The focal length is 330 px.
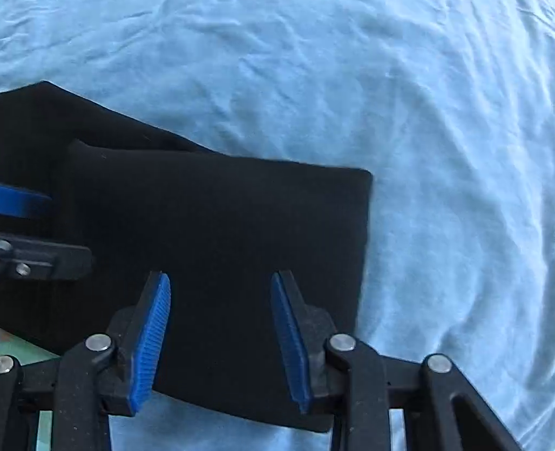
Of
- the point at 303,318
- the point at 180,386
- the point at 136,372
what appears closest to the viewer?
the point at 136,372

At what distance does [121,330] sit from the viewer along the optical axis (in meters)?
0.083

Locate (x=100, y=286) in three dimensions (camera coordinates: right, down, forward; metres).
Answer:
(-0.108, 0.041, 0.182)

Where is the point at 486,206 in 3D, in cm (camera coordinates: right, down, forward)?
(15.3, -0.9, 20.4)

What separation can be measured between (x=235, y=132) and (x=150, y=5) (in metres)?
0.172

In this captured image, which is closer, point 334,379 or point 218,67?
point 334,379

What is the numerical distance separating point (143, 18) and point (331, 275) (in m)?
0.277

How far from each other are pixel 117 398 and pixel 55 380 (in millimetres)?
18

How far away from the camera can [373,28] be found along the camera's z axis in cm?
23.7

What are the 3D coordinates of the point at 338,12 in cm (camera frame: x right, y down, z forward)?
(6.2, -18.3, 24.4)

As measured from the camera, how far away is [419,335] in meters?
0.198

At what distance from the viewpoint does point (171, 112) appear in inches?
9.03

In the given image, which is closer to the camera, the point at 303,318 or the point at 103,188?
the point at 303,318

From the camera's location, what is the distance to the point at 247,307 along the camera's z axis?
17.8cm

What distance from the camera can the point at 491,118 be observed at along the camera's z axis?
0.219 meters

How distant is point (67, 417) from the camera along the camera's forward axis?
0.164 ft

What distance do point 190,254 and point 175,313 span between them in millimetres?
36

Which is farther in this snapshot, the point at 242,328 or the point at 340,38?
the point at 340,38

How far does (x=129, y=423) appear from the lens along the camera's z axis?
0.604 ft

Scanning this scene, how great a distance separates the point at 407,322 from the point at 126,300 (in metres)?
0.178

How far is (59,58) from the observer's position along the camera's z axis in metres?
0.241

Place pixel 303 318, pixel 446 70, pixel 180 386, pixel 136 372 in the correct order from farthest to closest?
pixel 446 70
pixel 180 386
pixel 303 318
pixel 136 372

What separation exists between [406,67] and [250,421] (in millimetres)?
281
